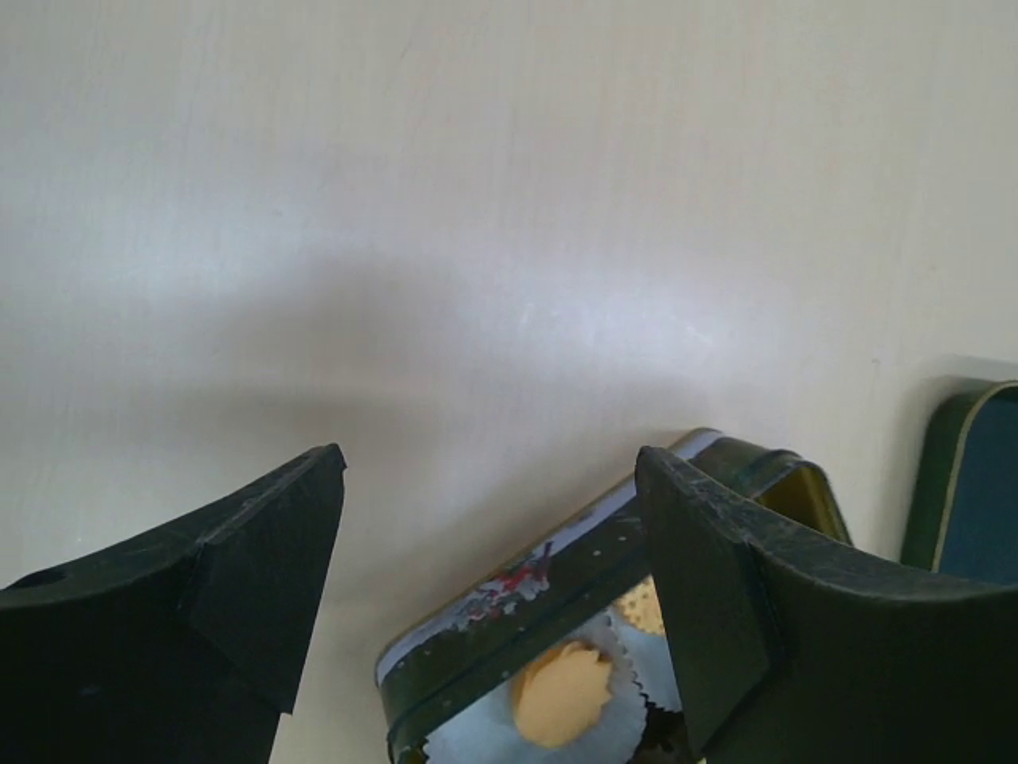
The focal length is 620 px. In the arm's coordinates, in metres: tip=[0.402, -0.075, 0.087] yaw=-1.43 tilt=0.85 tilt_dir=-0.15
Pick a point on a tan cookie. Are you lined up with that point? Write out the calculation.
Tan cookie: at (560, 693)
Going straight down, the gripper lands at: (432, 420)
Gap right in the picture ≈ 0.042 m
Gap up in the picture ≈ -0.101 m
Picture right, in the arm's axes = (cos(yaw), sin(yaw)) = (cos(-1.43), sin(-1.43)) = (0.140, -0.990)
Picture up, in the arm's axes = (-sin(yaw), cos(yaw)) = (0.990, 0.140)
Move = gap right × picture right + gap up × picture up = 0.042 × (0.140, -0.990) + (-0.101) × (0.990, 0.140) = (-0.094, -0.056) m
Goal = tip + move = (0.402, -0.075) + (-0.094, -0.056) = (0.308, -0.131) m
Length of the move = √((-0.094)² + (-0.056)²) = 0.109 m
Lined up (within 0.02 m)? 0.109 ≥ 0.02, so no
